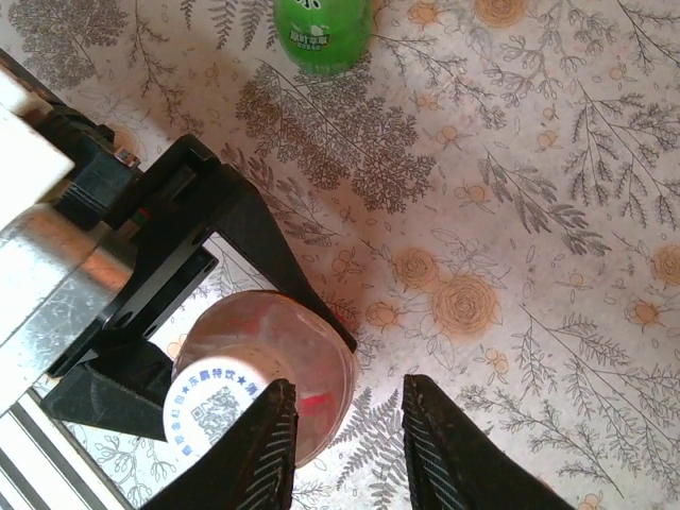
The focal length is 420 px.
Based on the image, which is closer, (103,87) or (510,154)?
(510,154)

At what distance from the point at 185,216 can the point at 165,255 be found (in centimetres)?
1.5

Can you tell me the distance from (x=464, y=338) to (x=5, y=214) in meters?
0.256

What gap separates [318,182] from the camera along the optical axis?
295mm

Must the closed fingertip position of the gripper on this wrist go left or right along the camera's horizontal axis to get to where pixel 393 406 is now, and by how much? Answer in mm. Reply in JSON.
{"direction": "right", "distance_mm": 33}

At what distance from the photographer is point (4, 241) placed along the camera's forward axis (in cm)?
7.6

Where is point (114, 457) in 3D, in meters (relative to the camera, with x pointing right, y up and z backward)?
(-0.160, -0.139, -0.288)

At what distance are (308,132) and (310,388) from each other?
212 mm

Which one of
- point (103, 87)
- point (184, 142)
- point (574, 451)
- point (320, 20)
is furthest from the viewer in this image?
point (103, 87)

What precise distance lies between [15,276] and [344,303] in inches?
8.66

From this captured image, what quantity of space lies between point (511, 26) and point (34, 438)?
1.479 ft

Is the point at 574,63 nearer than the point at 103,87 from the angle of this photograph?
Yes

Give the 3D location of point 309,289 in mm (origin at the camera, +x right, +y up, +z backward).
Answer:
(-12, -12, -157)

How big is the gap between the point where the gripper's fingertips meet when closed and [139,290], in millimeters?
86

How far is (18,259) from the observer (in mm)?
77

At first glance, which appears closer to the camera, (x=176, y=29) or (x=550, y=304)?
(x=550, y=304)

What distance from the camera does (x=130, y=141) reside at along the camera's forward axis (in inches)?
12.06

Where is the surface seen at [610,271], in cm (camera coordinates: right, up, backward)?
(18.1, -0.8, -27.7)

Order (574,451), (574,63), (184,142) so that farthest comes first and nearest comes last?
(574,63) → (574,451) → (184,142)

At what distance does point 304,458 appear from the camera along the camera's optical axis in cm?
13.6

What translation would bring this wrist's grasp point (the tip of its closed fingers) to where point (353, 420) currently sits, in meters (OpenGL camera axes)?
(0.006, -0.077, -0.184)

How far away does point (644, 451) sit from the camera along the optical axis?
266 millimetres

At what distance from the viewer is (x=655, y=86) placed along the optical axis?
0.936ft

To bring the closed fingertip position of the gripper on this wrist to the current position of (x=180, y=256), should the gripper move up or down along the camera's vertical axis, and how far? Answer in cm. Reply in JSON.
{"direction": "up", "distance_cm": 3.3}

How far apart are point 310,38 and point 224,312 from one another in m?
0.193

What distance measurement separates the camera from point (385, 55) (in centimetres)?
29.9

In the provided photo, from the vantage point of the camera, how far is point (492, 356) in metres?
0.277
